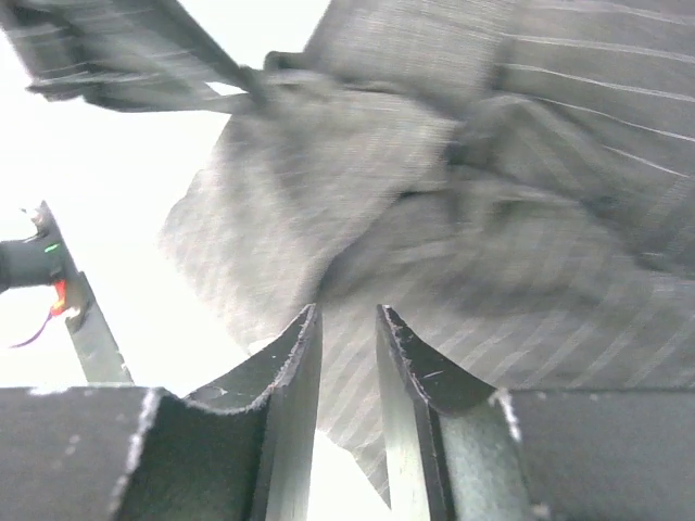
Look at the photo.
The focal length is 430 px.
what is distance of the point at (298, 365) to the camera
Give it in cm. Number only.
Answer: 9.1
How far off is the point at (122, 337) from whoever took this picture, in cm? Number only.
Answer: 47.3
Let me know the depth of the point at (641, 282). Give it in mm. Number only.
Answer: 154
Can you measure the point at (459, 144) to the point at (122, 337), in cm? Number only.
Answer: 44.2
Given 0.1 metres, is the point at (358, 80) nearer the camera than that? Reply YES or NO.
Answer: NO
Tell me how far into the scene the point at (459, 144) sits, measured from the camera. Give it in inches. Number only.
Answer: 7.2
